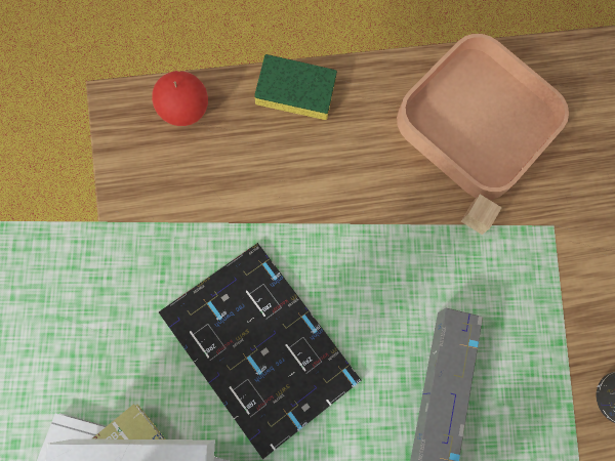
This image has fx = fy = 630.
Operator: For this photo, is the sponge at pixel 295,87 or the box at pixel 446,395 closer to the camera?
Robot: the box
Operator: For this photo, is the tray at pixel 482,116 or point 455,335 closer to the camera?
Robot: point 455,335
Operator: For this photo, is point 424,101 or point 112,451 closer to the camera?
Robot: point 112,451
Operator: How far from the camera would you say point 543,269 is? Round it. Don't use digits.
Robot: seventy-five centimetres
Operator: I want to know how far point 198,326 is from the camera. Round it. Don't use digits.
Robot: seventy-one centimetres
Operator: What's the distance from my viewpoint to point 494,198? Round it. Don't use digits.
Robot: seventy-seven centimetres
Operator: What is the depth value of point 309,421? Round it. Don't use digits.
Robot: sixty-eight centimetres
